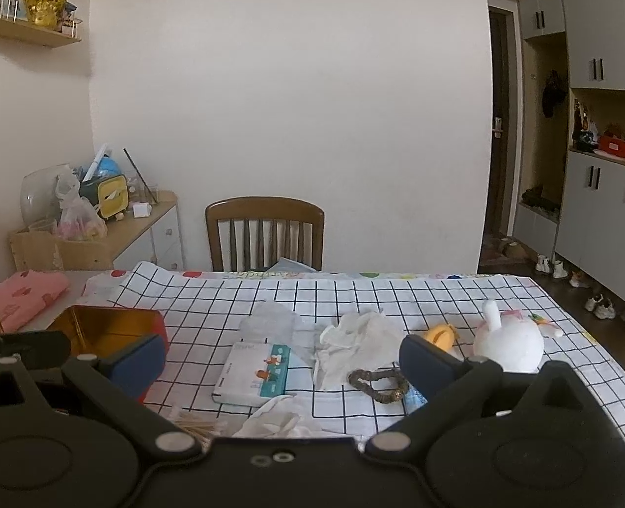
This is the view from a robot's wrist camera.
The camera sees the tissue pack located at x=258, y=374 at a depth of 46.1 cm.
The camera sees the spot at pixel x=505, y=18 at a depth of 248.6 cm.
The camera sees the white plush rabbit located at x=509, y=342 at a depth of 43.9 cm.
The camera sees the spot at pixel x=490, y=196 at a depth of 305.0 cm.
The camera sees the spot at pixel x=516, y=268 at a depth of 256.8 cm.
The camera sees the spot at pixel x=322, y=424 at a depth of 40.8 cm.
